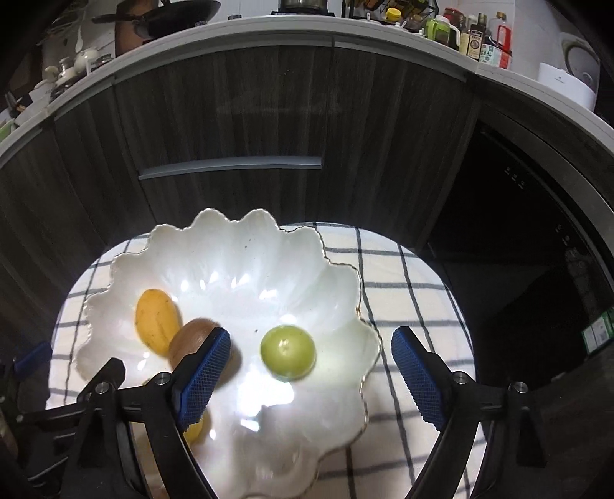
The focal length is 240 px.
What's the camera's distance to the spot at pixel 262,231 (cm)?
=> Maybe 25.7 centimeters.
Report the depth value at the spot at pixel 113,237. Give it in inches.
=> That's 30.1 inches.
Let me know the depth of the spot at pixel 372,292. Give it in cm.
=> Roughly 27.7 centimeters from the viewpoint.
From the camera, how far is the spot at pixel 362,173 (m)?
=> The depth is 0.636 meters.
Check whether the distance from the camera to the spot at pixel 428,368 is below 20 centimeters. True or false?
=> True.
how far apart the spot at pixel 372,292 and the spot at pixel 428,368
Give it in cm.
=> Somewhere around 20.4 centimeters.
